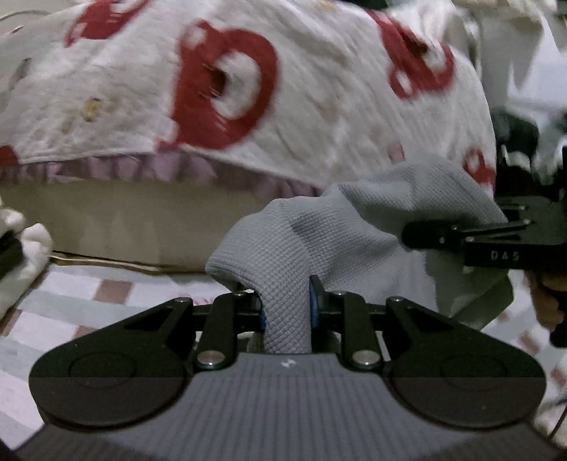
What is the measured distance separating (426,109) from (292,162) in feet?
0.97

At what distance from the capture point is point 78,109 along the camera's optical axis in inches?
13.01

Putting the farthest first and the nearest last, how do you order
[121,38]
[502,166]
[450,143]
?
[502,166] → [450,143] → [121,38]

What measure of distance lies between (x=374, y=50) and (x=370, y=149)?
0.639 ft

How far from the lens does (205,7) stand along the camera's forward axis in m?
0.33

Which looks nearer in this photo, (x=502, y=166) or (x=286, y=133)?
(x=286, y=133)

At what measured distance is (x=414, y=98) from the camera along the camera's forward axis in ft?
1.41

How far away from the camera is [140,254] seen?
475 mm

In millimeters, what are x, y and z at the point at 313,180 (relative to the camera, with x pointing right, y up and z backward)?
(49, 75, -461)

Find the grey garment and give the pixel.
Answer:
[291, 248]

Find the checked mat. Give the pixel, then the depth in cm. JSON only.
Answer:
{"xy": [89, 294], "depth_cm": 37.5}

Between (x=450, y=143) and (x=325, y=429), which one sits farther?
(x=450, y=143)

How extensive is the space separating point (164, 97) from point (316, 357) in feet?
1.40

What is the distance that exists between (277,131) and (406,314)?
38.6 cm

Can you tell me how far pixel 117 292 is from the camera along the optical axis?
0.40m

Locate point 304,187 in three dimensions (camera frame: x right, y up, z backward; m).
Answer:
(0.032, 0.061, -0.462)

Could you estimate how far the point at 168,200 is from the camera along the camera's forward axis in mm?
441

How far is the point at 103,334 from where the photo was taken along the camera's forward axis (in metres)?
0.06

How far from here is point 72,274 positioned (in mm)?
406
